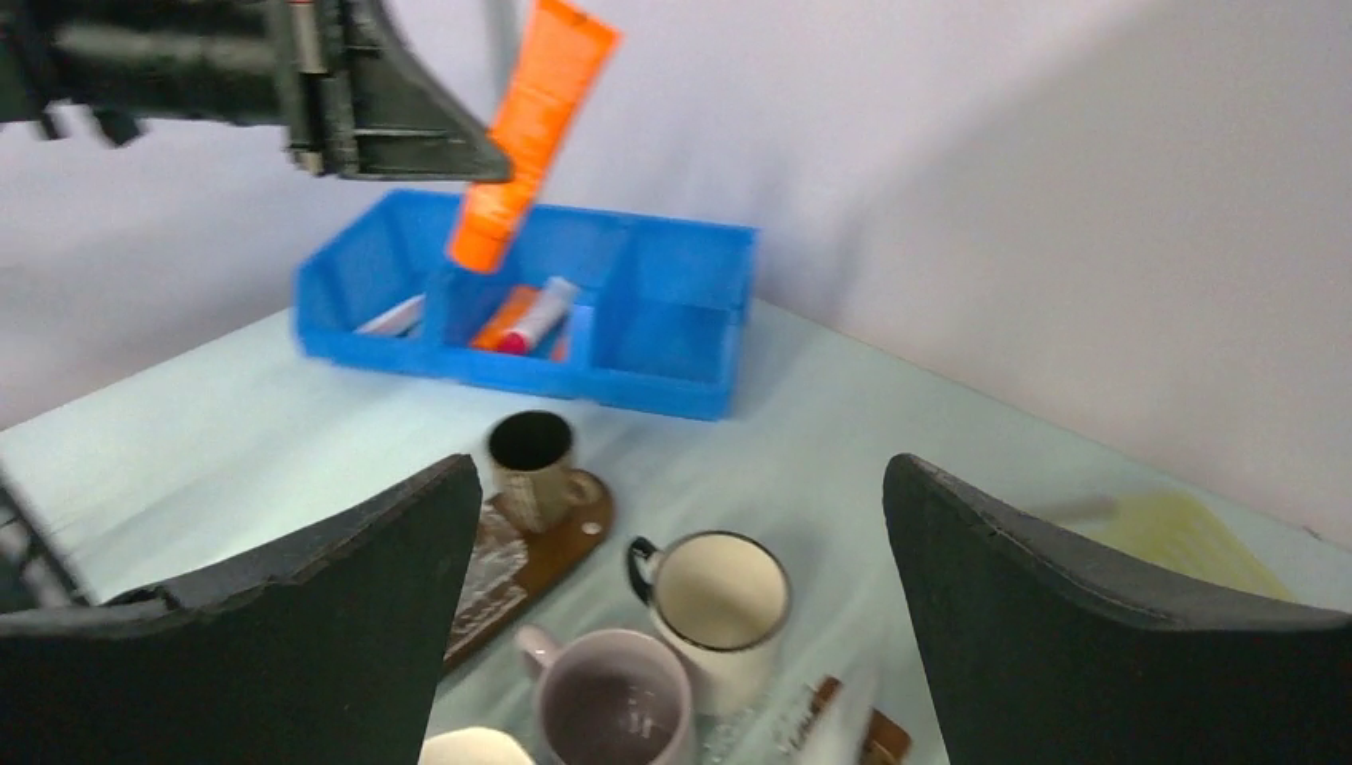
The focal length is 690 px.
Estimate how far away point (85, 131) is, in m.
0.655
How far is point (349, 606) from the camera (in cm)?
9.1
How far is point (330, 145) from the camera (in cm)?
33.5
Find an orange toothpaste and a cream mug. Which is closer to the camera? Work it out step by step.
Orange toothpaste: pixel (569, 40), depth ≈ 34.1 cm
Cream mug: pixel (711, 582), depth ≈ 47.5 cm
Comparison: 34.1 < 47.5
Closer: orange toothpaste
